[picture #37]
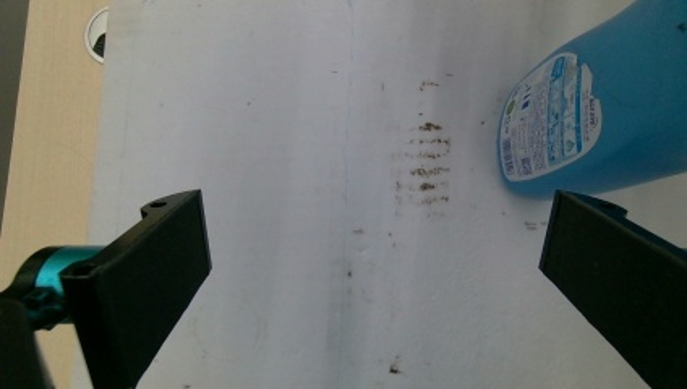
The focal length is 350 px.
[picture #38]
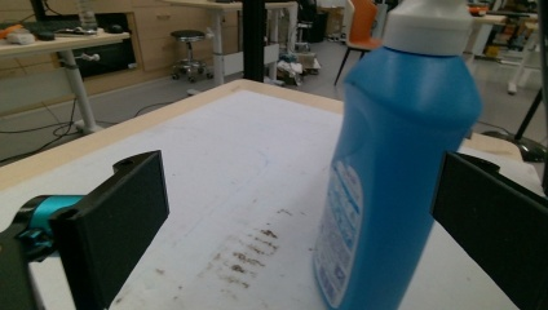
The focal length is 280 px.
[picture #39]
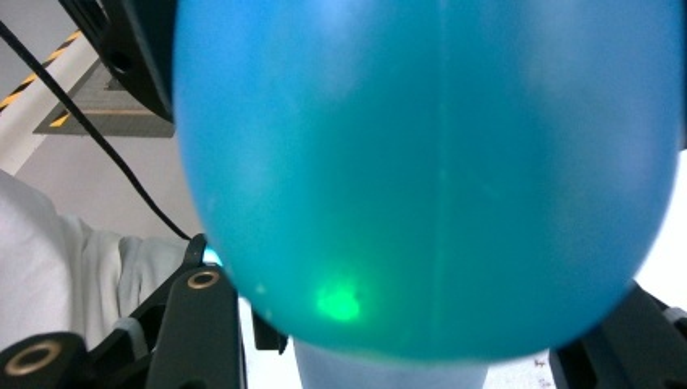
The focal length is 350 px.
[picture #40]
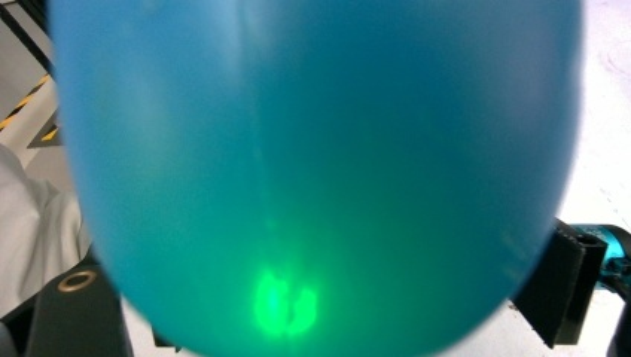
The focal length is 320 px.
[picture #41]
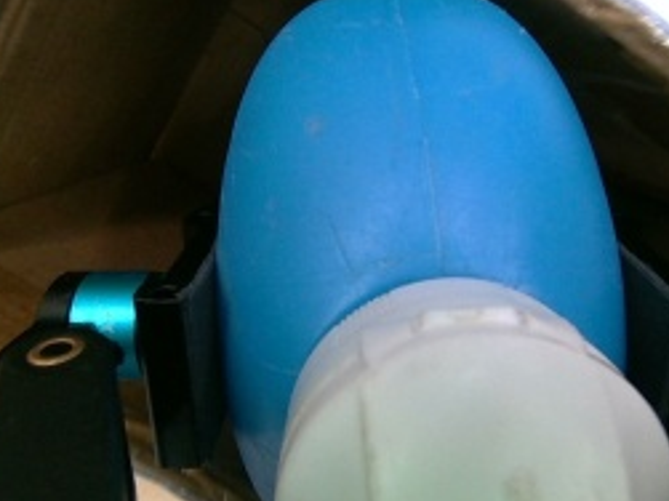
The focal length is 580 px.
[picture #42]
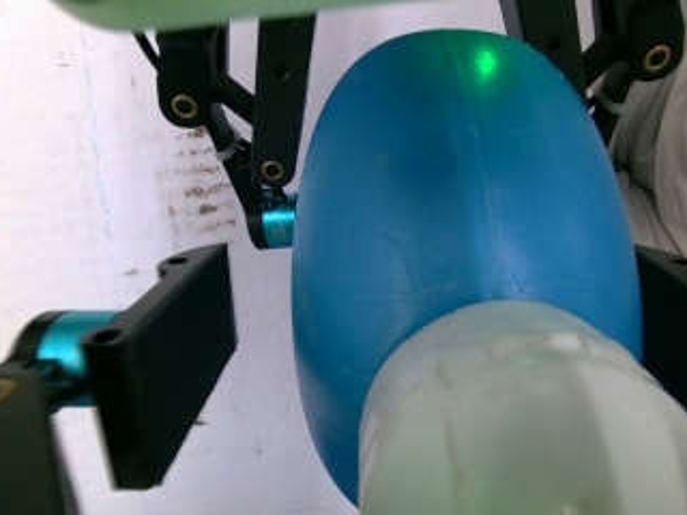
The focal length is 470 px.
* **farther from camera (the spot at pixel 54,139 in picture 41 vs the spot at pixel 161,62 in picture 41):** the spot at pixel 161,62 in picture 41
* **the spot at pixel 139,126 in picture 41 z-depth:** 20.5 cm
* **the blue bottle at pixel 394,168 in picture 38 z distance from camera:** 12.4 cm
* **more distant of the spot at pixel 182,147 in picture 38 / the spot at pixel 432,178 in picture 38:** the spot at pixel 182,147 in picture 38
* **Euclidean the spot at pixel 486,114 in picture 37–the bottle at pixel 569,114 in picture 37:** 9.2 cm
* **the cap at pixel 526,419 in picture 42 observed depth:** 4.7 cm
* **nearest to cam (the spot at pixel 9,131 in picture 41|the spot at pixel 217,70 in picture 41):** the spot at pixel 9,131 in picture 41
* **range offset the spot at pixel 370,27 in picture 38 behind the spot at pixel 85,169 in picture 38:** 237.0 cm
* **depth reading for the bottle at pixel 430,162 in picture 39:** 5.0 cm
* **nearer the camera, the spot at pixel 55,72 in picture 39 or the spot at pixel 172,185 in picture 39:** the spot at pixel 172,185 in picture 39
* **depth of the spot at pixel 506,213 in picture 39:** 5.3 cm
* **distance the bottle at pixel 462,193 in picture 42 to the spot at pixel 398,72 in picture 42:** 2.3 cm
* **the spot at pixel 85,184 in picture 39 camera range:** 118.3 cm
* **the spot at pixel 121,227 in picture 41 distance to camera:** 17.3 cm
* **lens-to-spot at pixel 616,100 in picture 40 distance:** 21.3 cm
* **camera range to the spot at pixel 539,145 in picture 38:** 182.3 cm
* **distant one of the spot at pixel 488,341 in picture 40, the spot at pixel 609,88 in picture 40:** the spot at pixel 609,88 in picture 40
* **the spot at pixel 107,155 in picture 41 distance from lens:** 18.9 cm
